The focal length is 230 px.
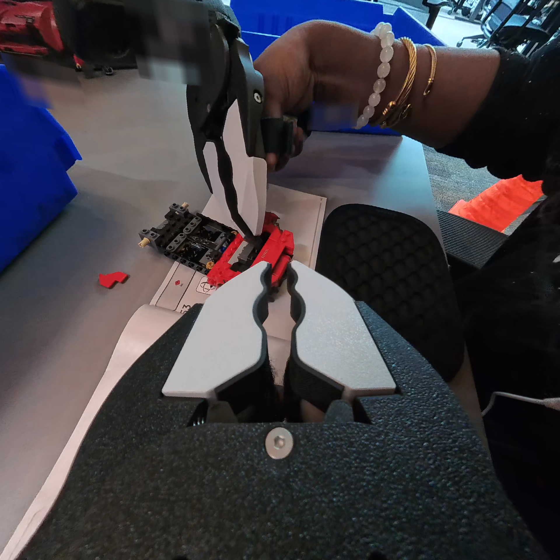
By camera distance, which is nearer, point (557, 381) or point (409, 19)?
point (557, 381)

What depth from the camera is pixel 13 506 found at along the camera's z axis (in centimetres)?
12.5

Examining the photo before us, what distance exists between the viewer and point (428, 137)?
0.257 meters

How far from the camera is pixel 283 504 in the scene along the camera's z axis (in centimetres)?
4.2

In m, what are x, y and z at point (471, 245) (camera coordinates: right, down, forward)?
(0.264, -0.047, 0.324)

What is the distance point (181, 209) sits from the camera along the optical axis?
8.78 inches

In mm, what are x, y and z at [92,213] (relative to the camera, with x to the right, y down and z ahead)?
(-183, -66, 230)

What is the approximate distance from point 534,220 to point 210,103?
292mm

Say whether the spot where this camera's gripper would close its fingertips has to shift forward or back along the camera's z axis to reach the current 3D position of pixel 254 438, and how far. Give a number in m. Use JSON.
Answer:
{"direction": "back", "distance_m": 0.094}

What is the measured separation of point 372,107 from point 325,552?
27.6 cm

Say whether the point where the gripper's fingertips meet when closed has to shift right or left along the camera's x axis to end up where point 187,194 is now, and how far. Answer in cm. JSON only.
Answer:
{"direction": "left", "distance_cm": 10.2}

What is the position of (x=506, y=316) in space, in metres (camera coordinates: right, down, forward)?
(0.175, 0.028, 0.182)

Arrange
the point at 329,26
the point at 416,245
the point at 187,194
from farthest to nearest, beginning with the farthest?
the point at 187,194
the point at 416,245
the point at 329,26

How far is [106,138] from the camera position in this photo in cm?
29.2

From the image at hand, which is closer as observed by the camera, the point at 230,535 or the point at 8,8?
the point at 230,535

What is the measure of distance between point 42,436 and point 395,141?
512mm

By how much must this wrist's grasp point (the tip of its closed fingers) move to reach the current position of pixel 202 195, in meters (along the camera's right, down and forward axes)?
(-0.086, -0.085, 0.118)

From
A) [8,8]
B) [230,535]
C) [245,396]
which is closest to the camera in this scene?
[230,535]

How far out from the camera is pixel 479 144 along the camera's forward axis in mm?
252

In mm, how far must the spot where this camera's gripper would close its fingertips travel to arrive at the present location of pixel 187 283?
100

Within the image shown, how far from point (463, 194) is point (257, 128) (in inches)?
77.09

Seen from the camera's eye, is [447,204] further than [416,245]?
Yes

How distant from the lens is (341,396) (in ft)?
0.209

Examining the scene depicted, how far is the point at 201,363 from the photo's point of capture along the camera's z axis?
72mm

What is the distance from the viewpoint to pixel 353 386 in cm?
6.4

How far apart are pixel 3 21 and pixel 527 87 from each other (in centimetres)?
60.5
